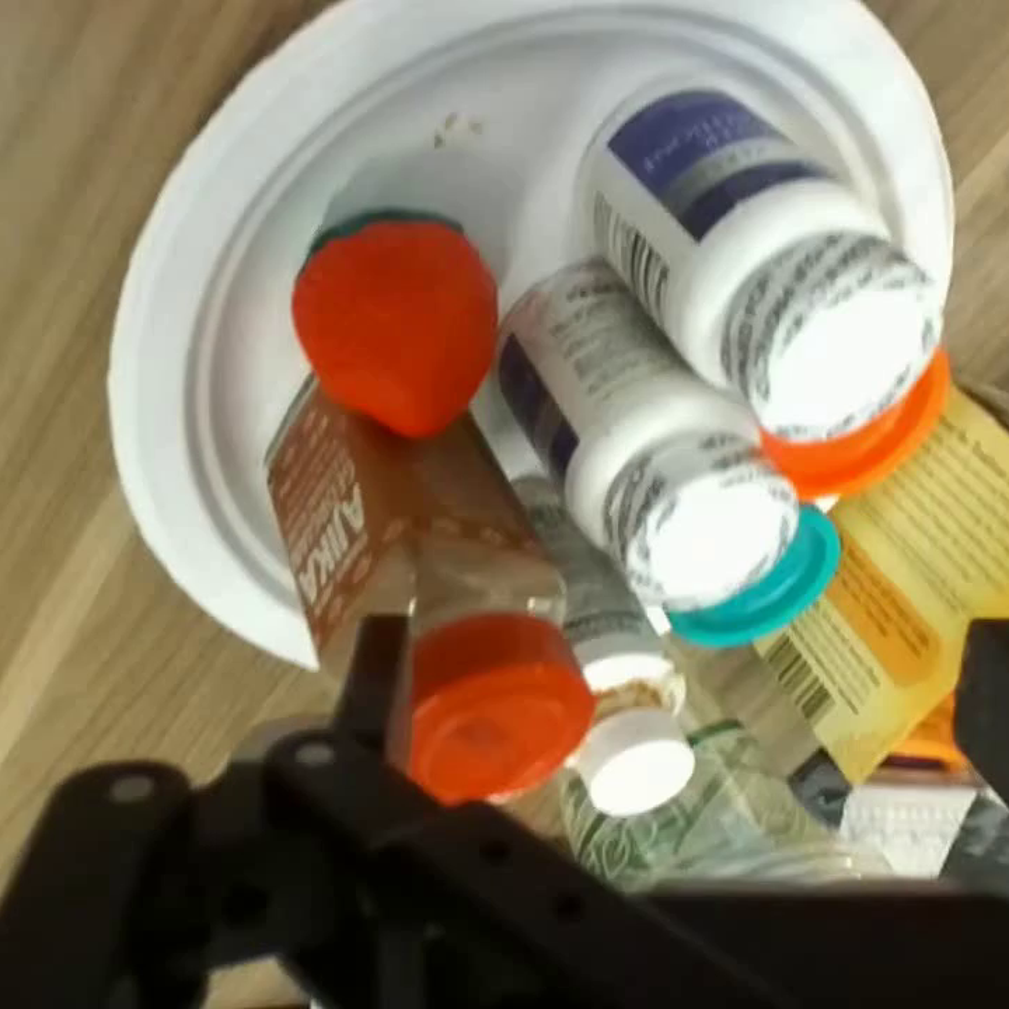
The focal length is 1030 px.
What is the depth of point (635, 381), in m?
0.22
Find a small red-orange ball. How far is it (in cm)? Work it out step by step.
Location: (395, 316)
Edge pixels: (350, 411), (444, 218)
Size in the image = √((444 − 350)² + (411 − 218)²) = 215 px
Real size ≈ 4.6 cm
Depth = focal length × real size / size in the image = 1030 × 4.6 / 215 = 22.0 cm
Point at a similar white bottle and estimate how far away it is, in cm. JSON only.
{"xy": [631, 408], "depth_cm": 21.6}
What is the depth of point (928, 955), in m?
0.09
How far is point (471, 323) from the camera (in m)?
0.22
